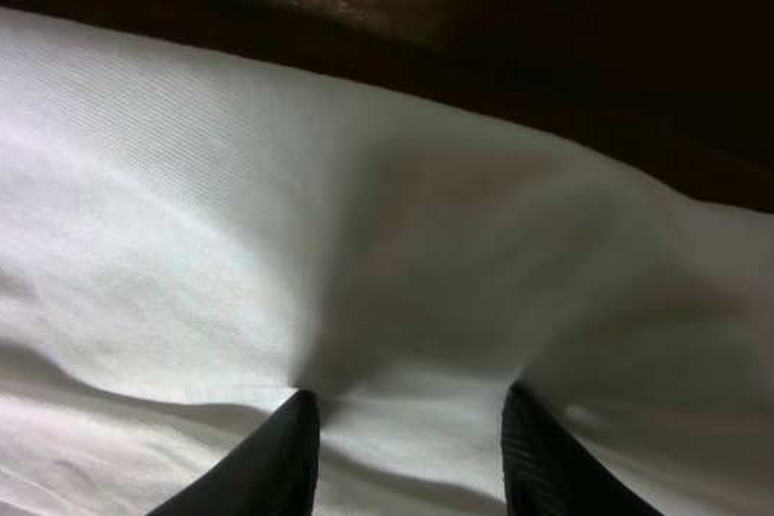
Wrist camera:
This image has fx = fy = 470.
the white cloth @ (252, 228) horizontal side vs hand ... Left
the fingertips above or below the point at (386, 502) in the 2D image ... Above
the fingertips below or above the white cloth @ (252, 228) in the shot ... Below
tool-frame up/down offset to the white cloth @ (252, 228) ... Up 41 millimetres
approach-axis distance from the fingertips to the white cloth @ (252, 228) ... 7 millimetres
